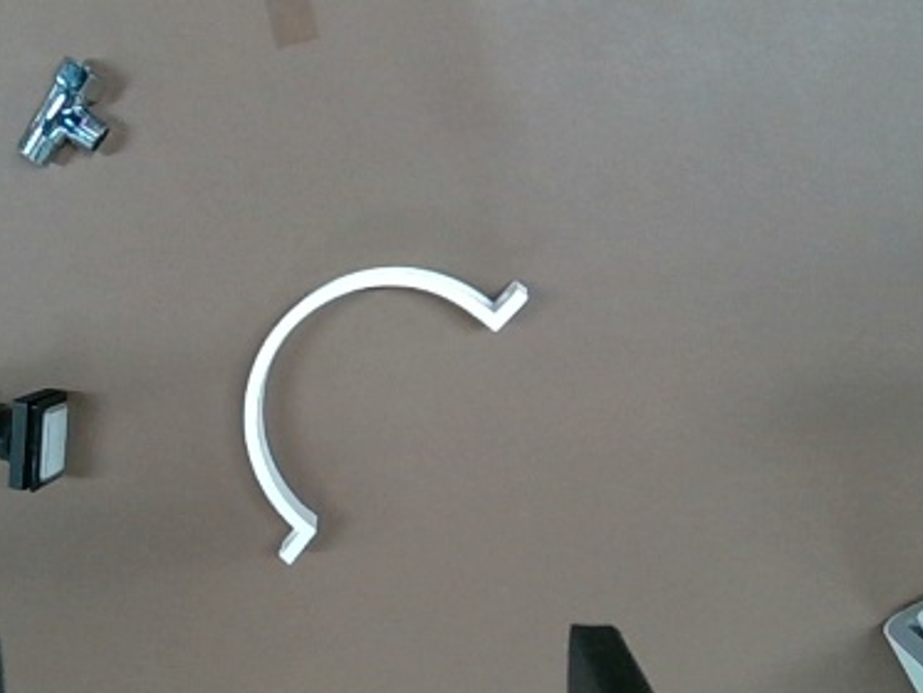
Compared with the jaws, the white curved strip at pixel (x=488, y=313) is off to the right.
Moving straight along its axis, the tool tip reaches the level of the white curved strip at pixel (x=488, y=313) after 35 centimetres.
